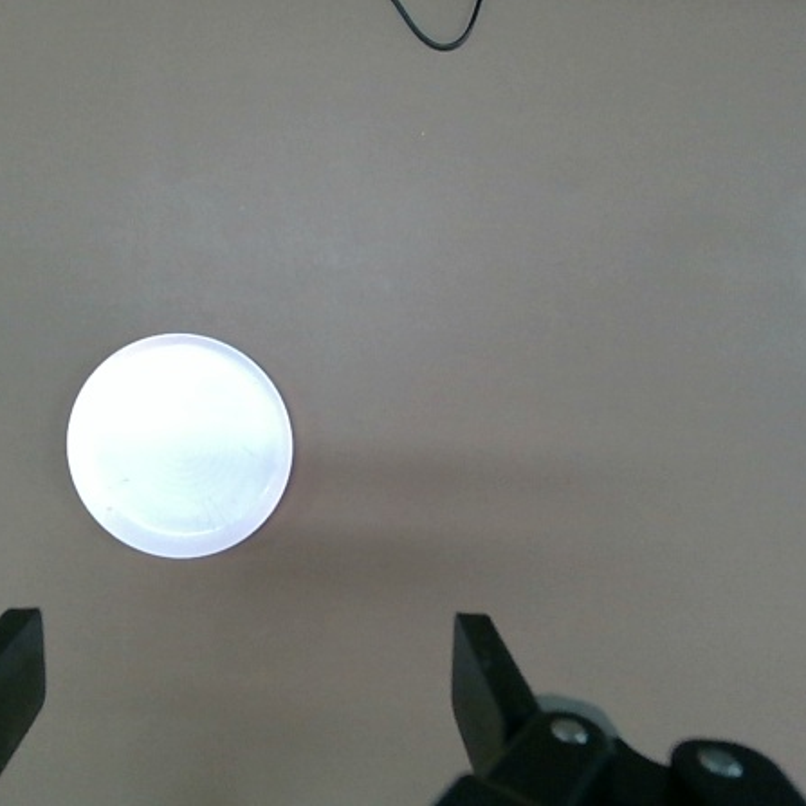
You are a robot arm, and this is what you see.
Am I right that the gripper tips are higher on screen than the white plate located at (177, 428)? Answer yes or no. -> No.
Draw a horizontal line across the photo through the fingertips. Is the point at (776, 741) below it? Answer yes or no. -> Yes.
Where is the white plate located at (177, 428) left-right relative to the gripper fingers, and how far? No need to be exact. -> 9 centimetres left to line up with the white plate located at (177, 428).
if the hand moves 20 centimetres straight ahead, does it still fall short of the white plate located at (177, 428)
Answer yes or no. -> Yes
